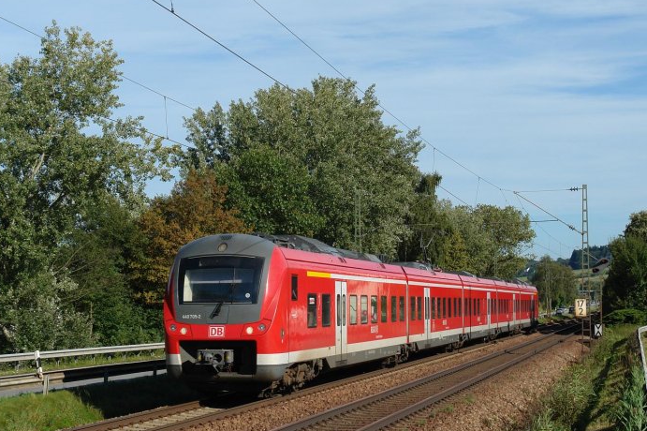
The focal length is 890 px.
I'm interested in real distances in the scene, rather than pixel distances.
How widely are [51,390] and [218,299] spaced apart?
3.92m

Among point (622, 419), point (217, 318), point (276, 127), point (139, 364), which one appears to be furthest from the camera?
point (276, 127)

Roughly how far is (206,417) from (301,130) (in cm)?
4507

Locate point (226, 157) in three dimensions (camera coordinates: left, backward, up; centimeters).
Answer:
(704, -6453, 416)

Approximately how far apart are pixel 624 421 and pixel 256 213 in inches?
1540

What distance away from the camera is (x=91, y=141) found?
110 ft

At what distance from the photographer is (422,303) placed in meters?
28.4

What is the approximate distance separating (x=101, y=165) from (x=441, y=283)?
44.6 feet

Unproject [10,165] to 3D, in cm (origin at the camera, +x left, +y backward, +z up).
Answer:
(1139, -3261, 183)

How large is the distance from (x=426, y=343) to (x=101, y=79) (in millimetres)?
16761

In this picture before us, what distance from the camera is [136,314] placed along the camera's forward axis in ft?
142

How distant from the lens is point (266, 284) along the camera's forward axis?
656 inches

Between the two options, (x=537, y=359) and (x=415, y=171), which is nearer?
(x=537, y=359)

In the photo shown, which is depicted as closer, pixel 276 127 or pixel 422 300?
pixel 422 300

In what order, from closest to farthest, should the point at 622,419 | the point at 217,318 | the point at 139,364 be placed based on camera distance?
the point at 622,419 → the point at 217,318 → the point at 139,364

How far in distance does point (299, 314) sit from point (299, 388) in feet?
9.88

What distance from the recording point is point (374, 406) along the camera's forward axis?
17.5m

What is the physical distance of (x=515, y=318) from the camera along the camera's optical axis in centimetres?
4991

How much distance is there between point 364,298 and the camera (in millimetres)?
22270

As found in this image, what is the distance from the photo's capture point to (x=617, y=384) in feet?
71.4

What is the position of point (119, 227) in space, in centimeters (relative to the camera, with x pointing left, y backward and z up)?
(1201, -5265, -69)

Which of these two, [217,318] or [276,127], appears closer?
[217,318]

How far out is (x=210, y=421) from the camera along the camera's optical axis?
1490 centimetres
